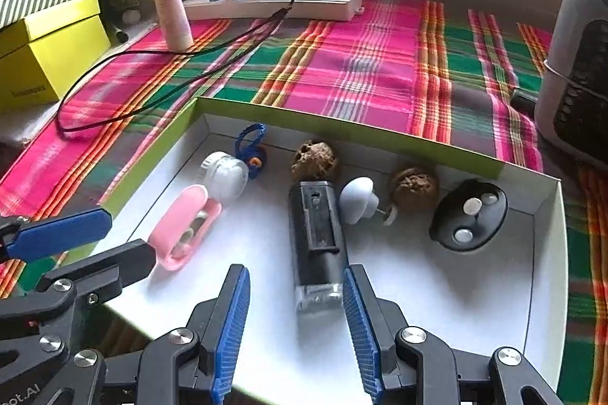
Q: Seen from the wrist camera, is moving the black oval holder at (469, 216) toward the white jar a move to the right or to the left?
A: left
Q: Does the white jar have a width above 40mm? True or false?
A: False
